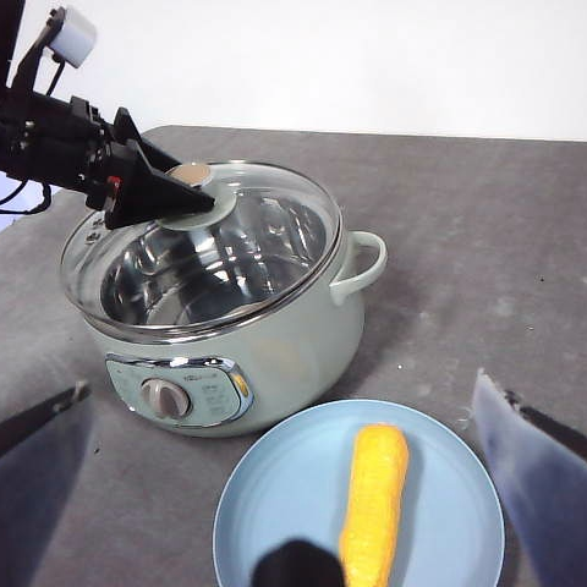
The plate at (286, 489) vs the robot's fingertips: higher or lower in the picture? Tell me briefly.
In the picture, the plate at (286, 489) appears lower than the robot's fingertips.
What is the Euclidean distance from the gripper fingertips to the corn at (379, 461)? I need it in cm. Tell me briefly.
Looks like 28.9 cm.
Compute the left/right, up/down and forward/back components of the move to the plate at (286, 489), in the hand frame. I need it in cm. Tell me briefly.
0.2 cm to the left, 22.6 cm down and 22.9 cm forward.
